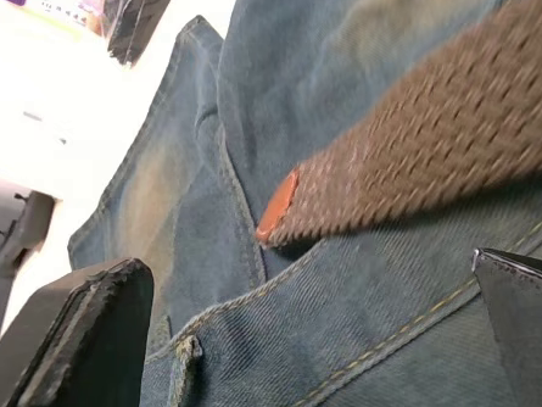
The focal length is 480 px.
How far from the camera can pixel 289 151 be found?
189mm

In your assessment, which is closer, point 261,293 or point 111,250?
point 261,293

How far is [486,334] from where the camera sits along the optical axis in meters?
0.099

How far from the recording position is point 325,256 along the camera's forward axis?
0.456ft

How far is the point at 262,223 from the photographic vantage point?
0.592ft

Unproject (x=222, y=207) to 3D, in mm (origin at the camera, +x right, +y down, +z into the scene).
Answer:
(-22, 2, 220)

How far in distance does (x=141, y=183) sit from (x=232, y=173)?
0.168 m

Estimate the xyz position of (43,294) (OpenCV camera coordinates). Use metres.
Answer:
(-0.035, 0.014, 0.074)

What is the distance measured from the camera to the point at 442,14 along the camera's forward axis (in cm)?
13.9

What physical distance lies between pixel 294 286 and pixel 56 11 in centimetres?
61.5

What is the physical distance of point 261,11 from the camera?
0.795 feet

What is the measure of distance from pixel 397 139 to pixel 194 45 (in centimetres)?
25.2

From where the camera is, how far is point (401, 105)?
0.126 meters

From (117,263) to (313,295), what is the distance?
2.66 inches

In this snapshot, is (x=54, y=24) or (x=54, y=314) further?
(x=54, y=24)

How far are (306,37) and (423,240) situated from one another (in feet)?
0.388

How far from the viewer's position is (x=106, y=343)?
7.1 centimetres

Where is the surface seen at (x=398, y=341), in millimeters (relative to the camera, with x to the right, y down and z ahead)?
(31, 34, 114)

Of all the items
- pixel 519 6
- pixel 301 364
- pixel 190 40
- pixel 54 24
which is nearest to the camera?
pixel 519 6

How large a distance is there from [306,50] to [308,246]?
9.0 centimetres

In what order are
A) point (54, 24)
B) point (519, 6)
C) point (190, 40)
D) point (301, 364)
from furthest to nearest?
point (54, 24) > point (190, 40) > point (301, 364) > point (519, 6)

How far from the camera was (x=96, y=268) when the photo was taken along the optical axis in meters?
0.084

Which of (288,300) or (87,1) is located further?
(87,1)
